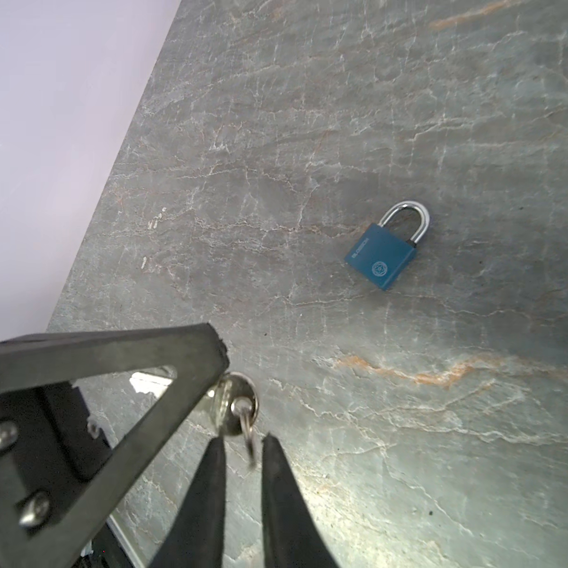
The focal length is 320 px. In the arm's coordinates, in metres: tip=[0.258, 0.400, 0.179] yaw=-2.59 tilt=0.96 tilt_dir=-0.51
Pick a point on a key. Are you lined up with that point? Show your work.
Key: at (233, 400)
Spot straight below the gripper: (374, 415)
Gap right in the image ~ -0.003 m
Gap up in the image ~ 0.014 m
Image right, in the arm's axes = (cos(yaw), sin(yaw)) = (cos(-2.59), sin(-2.59)) = (-0.852, -0.524)
Image up, in the arm's axes = (-sin(yaw), cos(yaw)) = (0.524, -0.852)
Move = gap right * image right + gap up * image up = -0.003 * (-0.852, -0.524) + 0.014 * (0.524, -0.852) = (0.010, -0.010) m
Goal = tip + move = (0.258, 0.400) + (0.010, -0.010) = (0.268, 0.390) m
Length of the move = sqrt(0.010**2 + (-0.010)**2) = 0.014 m
Lined up (within 0.02 m)? 0.014 < 0.02, so yes
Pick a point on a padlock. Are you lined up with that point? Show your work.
Padlock: at (386, 256)
Spot straight below the gripper: (374, 415)
Gap right in the image ~ 0.025 m
Gap up in the image ~ 0.102 m
Image right, in the arm's axes = (cos(yaw), sin(yaw)) = (cos(-2.59), sin(-2.59)) = (-0.852, -0.524)
Image up, in the arm's axes = (-sin(yaw), cos(yaw)) = (0.524, -0.852)
Move = gap right * image right + gap up * image up = 0.025 * (-0.852, -0.524) + 0.102 * (0.524, -0.852) = (0.032, -0.100) m
Goal = tip + move = (0.258, 0.400) + (0.032, -0.100) = (0.290, 0.300) m
Length of the move = sqrt(0.032**2 + (-0.100)**2) = 0.105 m
Lined up (within 0.02 m)? 0.105 >= 0.02, so no
